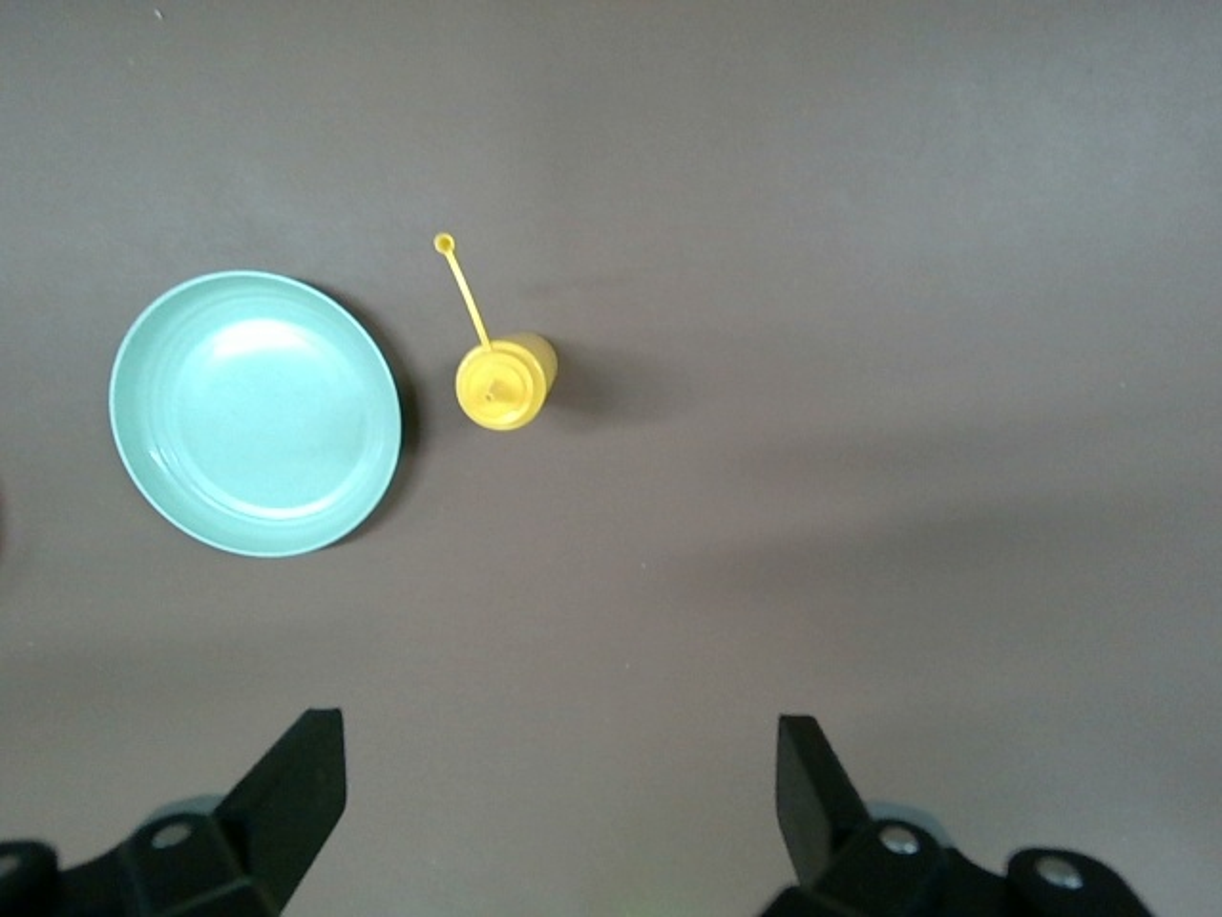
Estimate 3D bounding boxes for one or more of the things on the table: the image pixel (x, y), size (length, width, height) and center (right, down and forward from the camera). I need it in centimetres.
turquoise plate: [252, 411]; [19.4, 19.2, 2.2]; [-24.7, -3.0, 52.2] cm

